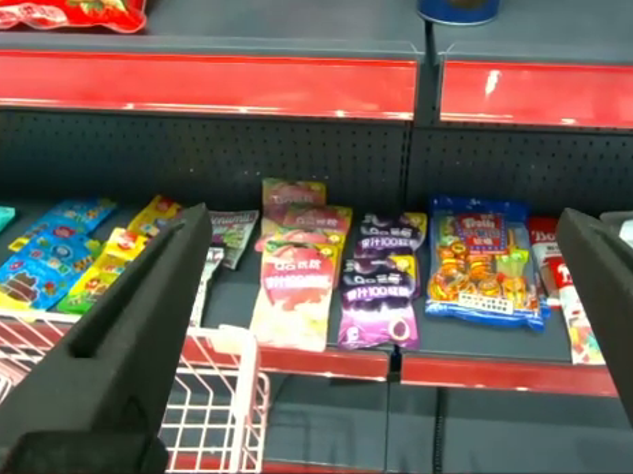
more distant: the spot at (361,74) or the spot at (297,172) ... spot at (297,172)
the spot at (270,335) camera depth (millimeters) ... 625
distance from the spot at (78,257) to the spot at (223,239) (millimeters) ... 249
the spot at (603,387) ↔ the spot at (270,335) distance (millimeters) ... 459
